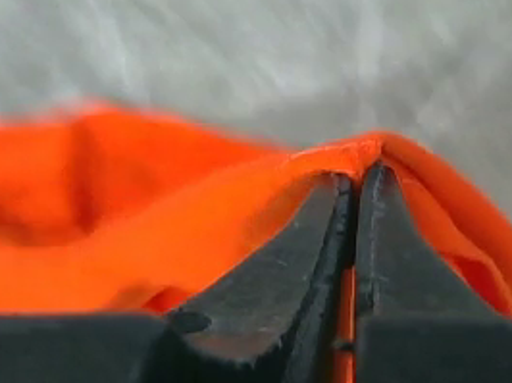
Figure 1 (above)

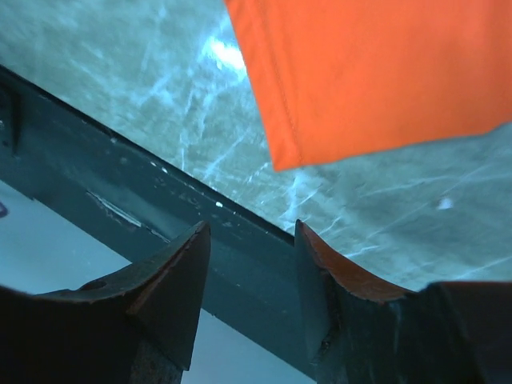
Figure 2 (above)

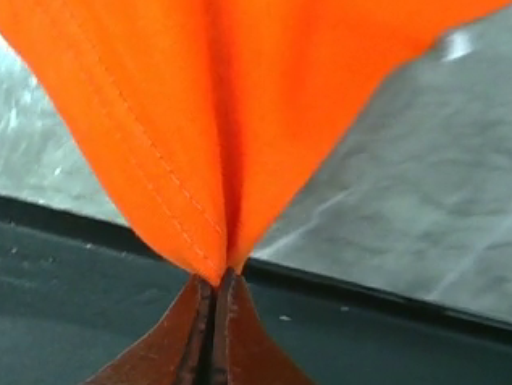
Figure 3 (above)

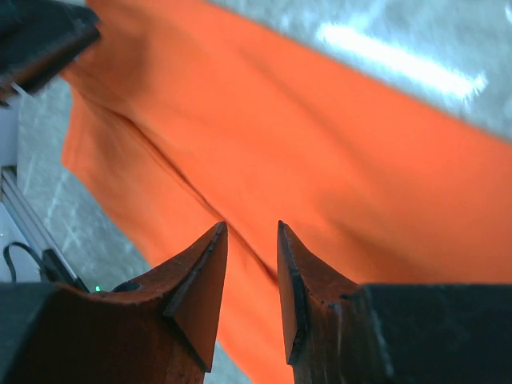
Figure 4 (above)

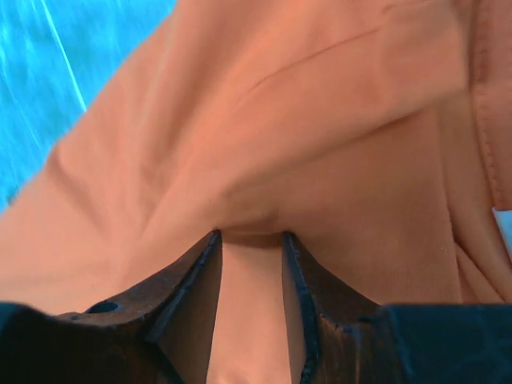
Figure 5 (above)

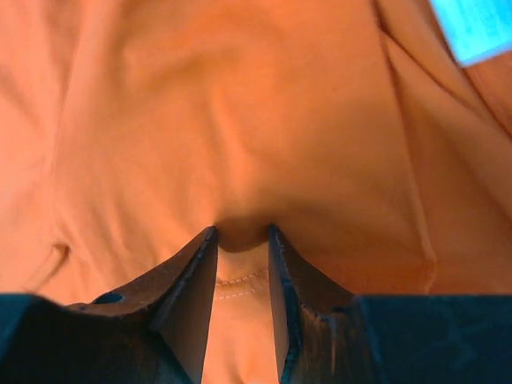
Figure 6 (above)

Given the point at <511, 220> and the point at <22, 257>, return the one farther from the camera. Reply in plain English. The point at <22, 257>, it's more distant.
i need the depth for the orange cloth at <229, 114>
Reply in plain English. I'd say 12.6 centimeters.
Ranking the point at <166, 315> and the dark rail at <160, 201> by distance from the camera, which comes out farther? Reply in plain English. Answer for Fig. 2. The farther one is the dark rail at <160, 201>.
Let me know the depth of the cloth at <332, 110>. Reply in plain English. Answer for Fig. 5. Depth: 11.3 centimeters.
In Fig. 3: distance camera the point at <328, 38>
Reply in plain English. It's roughly 16.5 centimeters from the lens.
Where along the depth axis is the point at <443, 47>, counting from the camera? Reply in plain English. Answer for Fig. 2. 14.6 centimeters or so.
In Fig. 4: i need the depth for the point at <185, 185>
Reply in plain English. It's 24.6 centimeters away.
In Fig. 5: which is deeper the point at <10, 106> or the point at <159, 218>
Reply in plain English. My answer is the point at <10, 106>.
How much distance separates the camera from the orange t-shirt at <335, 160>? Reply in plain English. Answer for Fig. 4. Roughly 17.6 centimeters.
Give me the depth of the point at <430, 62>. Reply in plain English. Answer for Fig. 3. Maybe 16.8 centimeters.
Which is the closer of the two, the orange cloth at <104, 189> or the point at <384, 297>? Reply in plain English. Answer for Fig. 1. The point at <384, 297> is closer to the camera.
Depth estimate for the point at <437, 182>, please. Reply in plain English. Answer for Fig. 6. 11.5 centimeters from the camera.
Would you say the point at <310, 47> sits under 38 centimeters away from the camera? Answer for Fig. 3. yes
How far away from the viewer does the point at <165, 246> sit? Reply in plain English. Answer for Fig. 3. I'd estimate 17.5 centimeters.
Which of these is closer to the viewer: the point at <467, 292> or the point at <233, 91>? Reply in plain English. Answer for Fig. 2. The point at <467, 292> is closer.
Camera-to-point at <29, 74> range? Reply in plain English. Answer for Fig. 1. The camera is 50.5 centimeters from the point at <29, 74>.
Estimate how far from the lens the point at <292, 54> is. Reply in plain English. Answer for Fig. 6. Roughly 11.1 centimeters.
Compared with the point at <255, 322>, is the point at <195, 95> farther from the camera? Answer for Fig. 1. yes
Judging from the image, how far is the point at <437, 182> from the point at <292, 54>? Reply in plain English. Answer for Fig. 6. That's roughly 6.4 centimeters.
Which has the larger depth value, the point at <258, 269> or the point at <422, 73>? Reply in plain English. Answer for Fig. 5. I think the point at <258, 269>.
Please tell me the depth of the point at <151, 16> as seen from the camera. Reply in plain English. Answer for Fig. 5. 14.0 centimeters.
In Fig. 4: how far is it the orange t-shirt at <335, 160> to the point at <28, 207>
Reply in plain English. Just about 52.8 centimeters.
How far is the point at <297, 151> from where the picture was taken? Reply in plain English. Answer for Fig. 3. Roughly 17.3 centimeters.
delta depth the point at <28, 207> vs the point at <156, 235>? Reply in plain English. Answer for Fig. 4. The point at <28, 207> is 22.4 centimeters farther back.
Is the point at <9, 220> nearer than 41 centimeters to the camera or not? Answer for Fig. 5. yes
